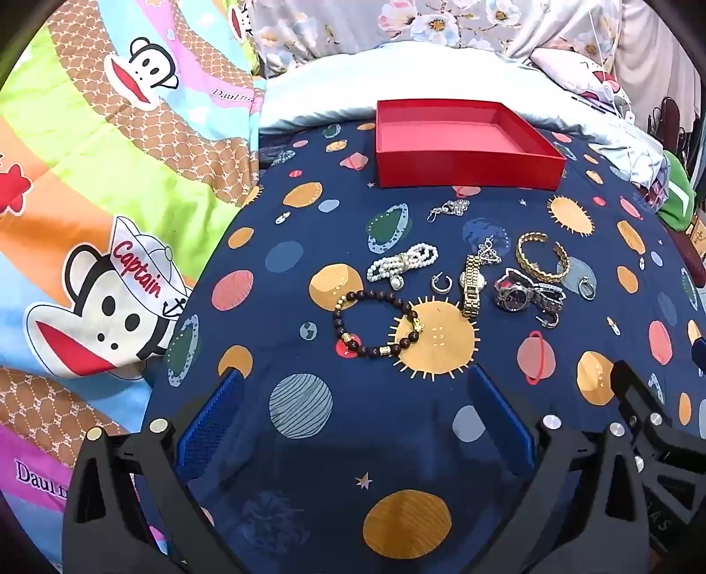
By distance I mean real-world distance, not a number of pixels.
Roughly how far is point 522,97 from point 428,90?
0.819 ft

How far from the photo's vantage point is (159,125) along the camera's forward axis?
0.319 metres

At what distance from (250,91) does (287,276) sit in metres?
0.612

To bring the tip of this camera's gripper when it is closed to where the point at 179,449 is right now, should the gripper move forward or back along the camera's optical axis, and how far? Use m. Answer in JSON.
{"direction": "back", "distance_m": 0.073}

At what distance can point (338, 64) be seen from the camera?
31.36 inches

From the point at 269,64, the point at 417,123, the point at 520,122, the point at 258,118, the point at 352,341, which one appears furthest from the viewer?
the point at 269,64

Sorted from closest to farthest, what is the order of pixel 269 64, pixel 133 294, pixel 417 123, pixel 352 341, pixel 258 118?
pixel 352 341 → pixel 133 294 → pixel 417 123 → pixel 258 118 → pixel 269 64

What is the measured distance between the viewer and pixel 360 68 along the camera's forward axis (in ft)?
2.350

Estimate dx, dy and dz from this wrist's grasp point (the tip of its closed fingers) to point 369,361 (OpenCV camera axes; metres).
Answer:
(0.012, 0.018, 0.058)

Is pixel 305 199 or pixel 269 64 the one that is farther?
pixel 269 64

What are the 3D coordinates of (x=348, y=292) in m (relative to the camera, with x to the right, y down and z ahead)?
(-0.004, 0.005, 0.222)

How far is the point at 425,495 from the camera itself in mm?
127

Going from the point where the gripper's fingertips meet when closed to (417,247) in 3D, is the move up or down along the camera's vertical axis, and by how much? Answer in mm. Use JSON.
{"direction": "up", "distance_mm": 70}

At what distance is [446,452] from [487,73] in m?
1.047

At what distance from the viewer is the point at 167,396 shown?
0.623 ft

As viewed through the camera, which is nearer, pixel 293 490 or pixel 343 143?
pixel 293 490

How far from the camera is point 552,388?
0.486 feet

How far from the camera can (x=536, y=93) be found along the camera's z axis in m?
0.484

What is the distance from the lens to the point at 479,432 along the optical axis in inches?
5.66

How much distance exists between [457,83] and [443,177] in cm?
48.0

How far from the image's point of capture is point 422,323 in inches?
7.76

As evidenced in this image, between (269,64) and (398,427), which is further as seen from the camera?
(269,64)

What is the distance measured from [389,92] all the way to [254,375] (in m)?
0.582

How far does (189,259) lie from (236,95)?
0.481 metres

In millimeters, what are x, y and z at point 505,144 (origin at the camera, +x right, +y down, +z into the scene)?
(250, -234, 349)

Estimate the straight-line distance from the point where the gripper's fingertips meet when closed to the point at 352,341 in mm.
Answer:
63

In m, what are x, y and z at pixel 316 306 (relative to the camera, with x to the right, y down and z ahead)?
(-0.030, 0.016, 0.224)
